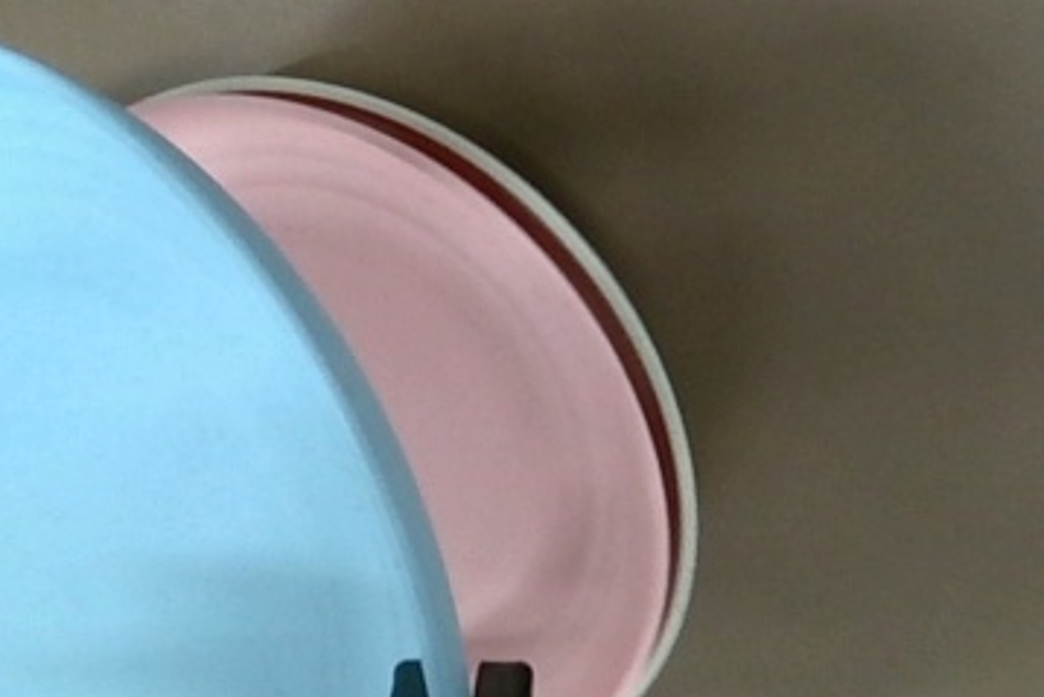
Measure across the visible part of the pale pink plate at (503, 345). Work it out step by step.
Actual size: about 15.9 cm
Opposite edges: (305, 82), (660, 664)
Size in pixels = sqrt((660 - 305)^2 + (664 - 82)^2) = 682 px
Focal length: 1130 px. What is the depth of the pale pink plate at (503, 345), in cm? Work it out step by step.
Distance = focal length * actual size / size in pixels = 1130 * 15.9 / 682 = 26.3 cm
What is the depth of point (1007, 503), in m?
0.257
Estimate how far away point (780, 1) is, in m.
0.238
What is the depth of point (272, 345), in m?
0.177
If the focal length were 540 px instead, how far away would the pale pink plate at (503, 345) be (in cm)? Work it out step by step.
Distance = focal length * actual size / size in pixels = 540 * 15.9 / 682 = 12.6 cm
